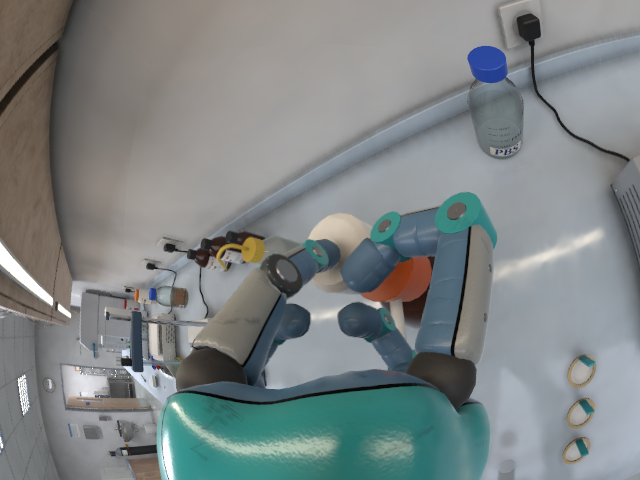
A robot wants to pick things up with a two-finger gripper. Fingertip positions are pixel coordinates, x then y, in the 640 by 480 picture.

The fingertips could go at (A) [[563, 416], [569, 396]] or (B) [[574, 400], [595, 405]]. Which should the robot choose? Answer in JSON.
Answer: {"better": "B", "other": "misses"}

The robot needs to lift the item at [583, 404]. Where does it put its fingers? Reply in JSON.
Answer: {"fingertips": [[583, 414], [588, 394]]}

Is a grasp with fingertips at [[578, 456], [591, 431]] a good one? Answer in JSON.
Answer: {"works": true}

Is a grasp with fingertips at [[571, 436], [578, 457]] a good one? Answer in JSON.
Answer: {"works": true}

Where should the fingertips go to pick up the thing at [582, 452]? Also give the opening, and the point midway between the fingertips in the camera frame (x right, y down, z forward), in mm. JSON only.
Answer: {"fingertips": [[562, 479], [588, 430]], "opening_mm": 89, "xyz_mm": [365, 308, 110]}

